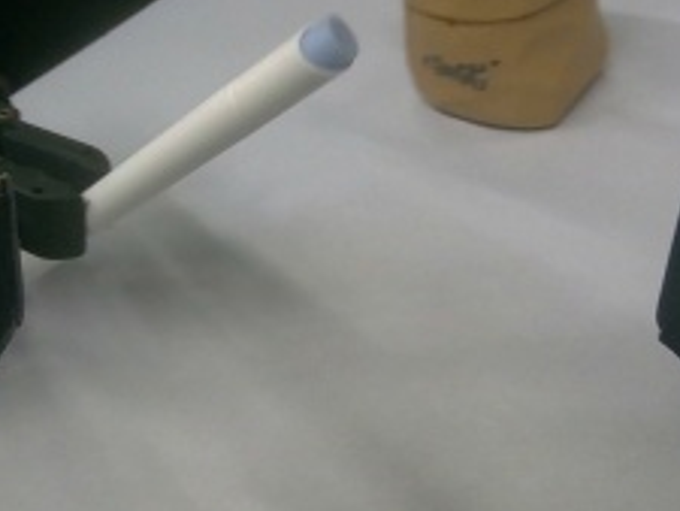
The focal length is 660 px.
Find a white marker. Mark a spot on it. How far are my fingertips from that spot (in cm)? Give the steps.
Where the fingertips would meet: at (323, 200), depth ≈ 11.2 cm
White marker: at (312, 55), depth ≈ 13.9 cm
Forward = object depth − fingertip depth = 13.9 − 11.2 = 2.7 cm
Right of the fingertips ≈ 0.0 cm
Down from the fingertips ≈ -2.9 cm
Straight-line distance = √(forward² + right² + down²) = √(2.7² + 0.0² + (-2.9)²) = 4.0 cm
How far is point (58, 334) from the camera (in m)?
0.297
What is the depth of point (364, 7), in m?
0.419
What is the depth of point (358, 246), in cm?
27.0
